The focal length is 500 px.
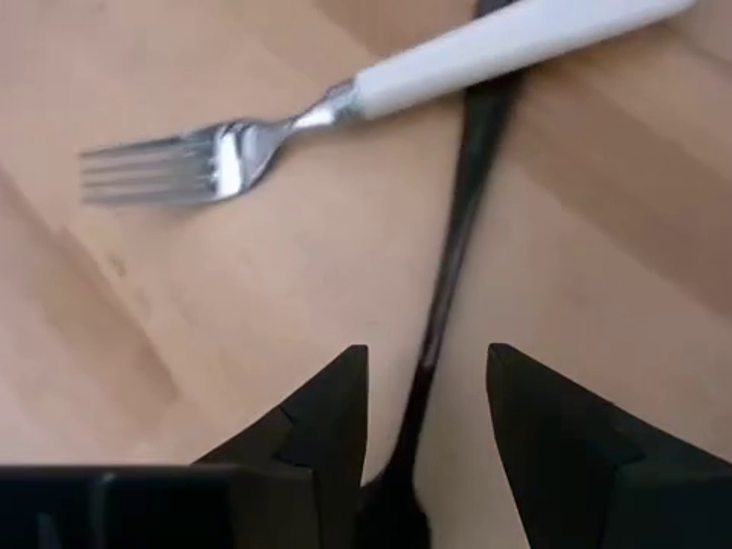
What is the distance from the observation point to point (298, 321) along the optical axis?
0.456 feet

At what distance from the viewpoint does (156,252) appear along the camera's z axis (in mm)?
156

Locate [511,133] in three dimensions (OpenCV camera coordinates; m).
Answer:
(0.039, -0.037, 0.130)

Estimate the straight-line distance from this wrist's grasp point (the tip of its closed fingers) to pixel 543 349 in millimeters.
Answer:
31

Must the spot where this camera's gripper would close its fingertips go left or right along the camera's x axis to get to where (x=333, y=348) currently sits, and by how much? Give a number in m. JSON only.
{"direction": "left", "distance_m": 0.024}

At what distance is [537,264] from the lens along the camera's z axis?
0.123 meters

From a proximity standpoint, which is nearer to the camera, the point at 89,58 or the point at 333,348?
the point at 333,348

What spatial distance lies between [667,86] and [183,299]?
5.68 inches

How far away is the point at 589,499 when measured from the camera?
2.54 inches

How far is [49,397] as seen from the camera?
16.0 cm

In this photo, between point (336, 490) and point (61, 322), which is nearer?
point (336, 490)

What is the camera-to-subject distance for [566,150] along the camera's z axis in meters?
0.125

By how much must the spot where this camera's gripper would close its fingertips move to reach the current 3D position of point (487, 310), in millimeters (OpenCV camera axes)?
(16, -10, 16)

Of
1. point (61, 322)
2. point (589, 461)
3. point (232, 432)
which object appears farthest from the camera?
point (61, 322)

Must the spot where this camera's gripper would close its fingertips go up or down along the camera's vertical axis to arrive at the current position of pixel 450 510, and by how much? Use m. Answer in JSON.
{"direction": "down", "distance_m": 0.039}

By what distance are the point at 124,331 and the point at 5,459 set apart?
0.058 m

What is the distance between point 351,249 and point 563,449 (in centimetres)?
8.1

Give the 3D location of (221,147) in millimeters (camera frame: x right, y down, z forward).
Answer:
(-44, -39, 154)

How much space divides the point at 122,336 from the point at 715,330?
16.2 centimetres

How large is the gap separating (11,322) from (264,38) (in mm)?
126

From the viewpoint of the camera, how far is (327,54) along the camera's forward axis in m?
0.149

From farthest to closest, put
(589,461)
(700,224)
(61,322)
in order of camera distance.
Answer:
(61,322) → (700,224) → (589,461)

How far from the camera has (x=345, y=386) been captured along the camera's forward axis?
8.2 centimetres

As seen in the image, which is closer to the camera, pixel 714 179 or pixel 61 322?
pixel 714 179

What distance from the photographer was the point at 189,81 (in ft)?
0.533

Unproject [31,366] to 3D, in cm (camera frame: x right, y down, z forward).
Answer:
(-10.8, 3.0, 16.3)

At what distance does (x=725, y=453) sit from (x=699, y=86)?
0.087 metres
